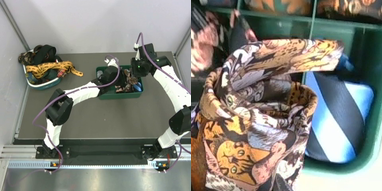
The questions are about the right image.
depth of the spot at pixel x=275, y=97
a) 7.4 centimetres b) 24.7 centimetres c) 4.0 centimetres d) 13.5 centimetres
d)
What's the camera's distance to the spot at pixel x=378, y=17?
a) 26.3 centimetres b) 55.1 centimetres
a)
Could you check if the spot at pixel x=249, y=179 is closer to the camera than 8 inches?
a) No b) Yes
b)
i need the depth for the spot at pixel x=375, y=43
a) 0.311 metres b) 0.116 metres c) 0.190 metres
a)
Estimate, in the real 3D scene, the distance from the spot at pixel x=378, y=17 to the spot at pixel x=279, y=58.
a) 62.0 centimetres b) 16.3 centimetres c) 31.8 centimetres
b)
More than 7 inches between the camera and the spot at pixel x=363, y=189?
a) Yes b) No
a)
